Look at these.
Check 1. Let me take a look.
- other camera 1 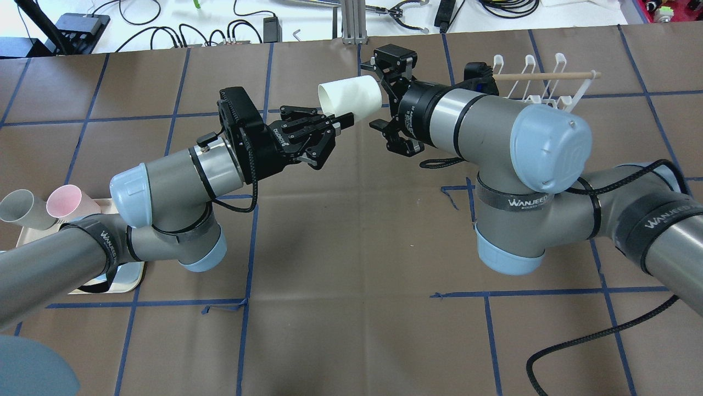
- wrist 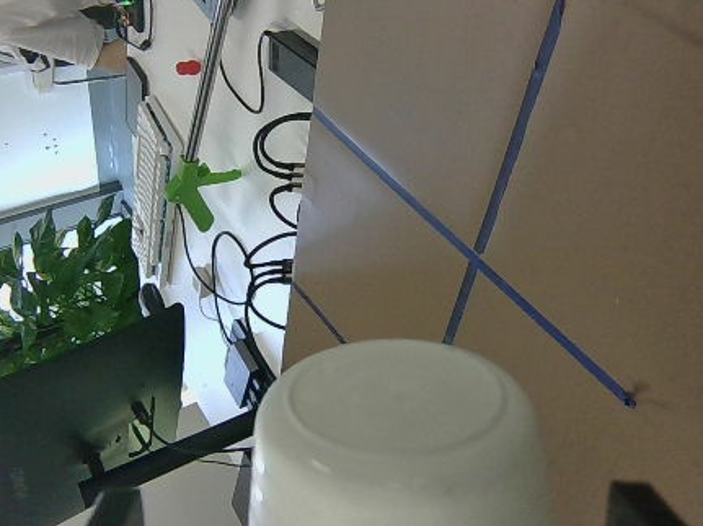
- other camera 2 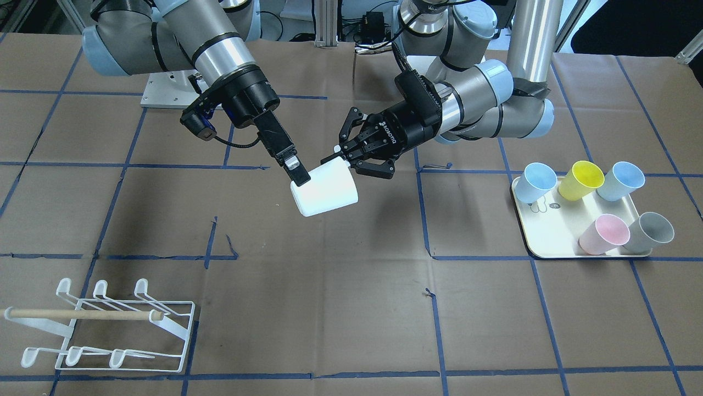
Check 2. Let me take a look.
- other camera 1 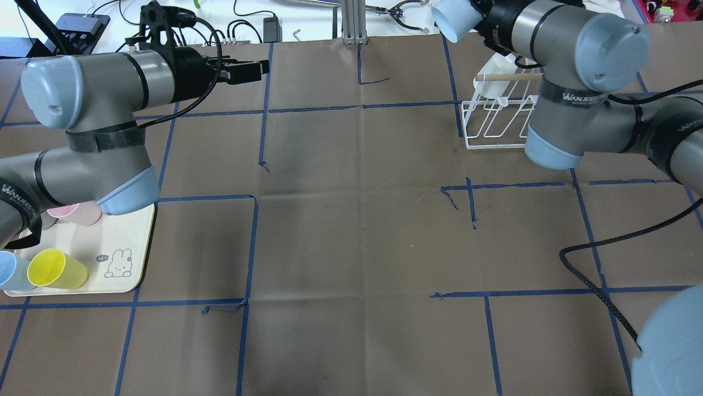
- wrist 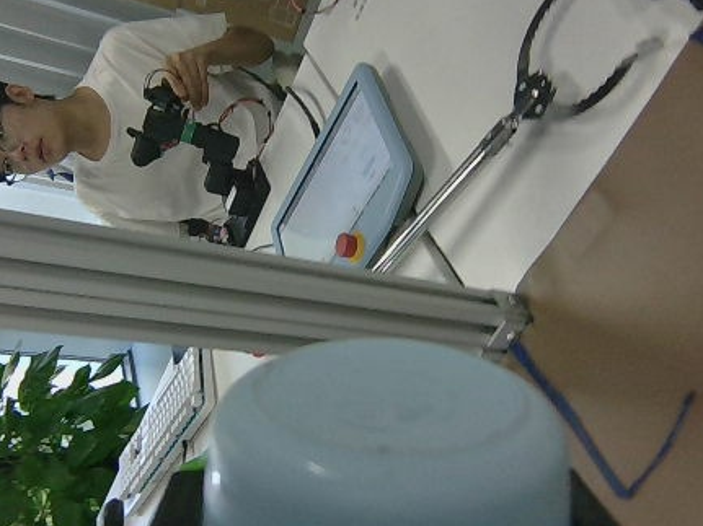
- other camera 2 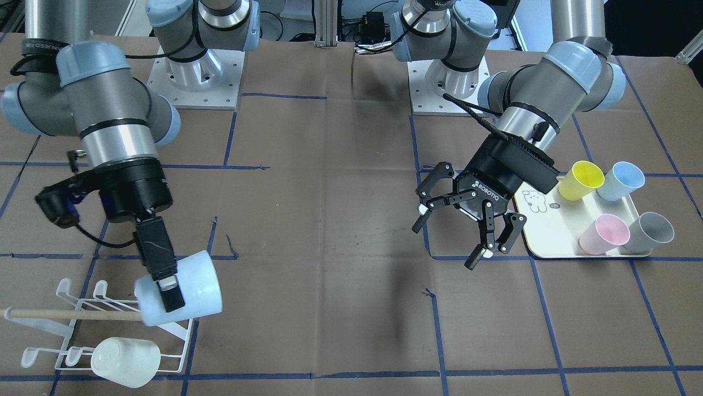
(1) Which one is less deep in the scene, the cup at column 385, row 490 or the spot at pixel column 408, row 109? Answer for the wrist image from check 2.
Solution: the cup at column 385, row 490
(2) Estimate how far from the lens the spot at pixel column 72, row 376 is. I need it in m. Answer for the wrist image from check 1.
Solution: 1.023 metres
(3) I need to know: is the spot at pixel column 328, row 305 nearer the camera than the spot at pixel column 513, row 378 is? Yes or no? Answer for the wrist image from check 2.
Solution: no
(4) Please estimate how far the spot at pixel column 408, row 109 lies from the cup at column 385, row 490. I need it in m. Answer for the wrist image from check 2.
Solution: 0.828 metres
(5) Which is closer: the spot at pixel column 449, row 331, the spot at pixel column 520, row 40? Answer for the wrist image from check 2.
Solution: the spot at pixel column 449, row 331
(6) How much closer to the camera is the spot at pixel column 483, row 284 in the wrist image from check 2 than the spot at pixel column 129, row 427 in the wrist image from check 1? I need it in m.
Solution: 0.462 metres
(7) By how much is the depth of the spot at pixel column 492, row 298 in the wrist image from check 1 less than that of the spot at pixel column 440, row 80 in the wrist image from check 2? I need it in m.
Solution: 0.247 metres
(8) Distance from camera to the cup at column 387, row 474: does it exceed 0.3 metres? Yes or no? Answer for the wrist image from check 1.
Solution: no
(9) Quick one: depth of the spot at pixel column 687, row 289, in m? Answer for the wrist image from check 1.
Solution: 0.461 metres
